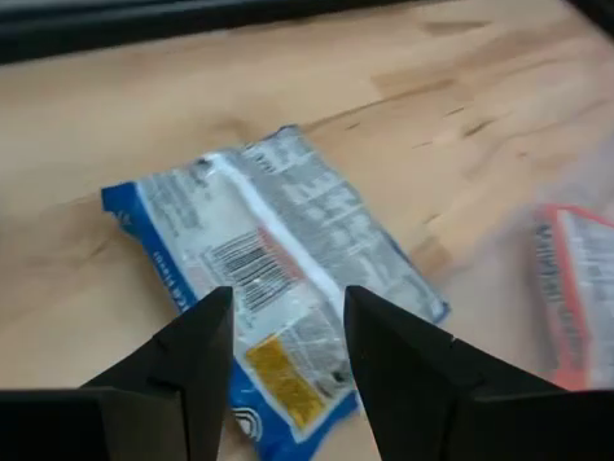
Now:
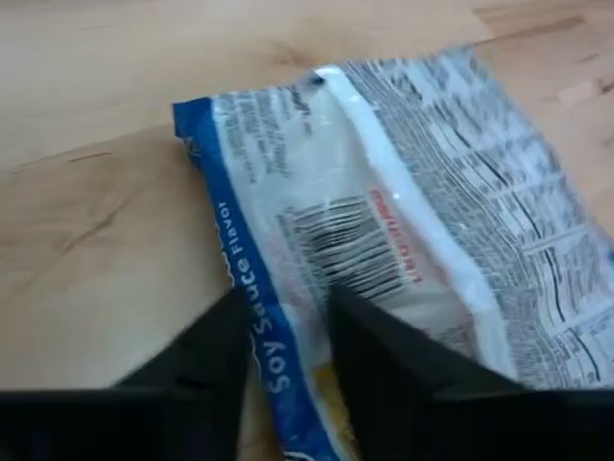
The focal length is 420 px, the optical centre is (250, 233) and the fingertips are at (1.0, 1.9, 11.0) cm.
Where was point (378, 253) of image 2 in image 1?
[270, 268]
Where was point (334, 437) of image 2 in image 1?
[266, 393]
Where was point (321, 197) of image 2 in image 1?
[226, 238]
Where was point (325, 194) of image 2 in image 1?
[228, 236]
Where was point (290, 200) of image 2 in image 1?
[206, 243]
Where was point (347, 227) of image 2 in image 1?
[246, 254]
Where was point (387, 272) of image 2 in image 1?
[278, 279]
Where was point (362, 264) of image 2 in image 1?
[261, 276]
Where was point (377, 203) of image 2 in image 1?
[262, 237]
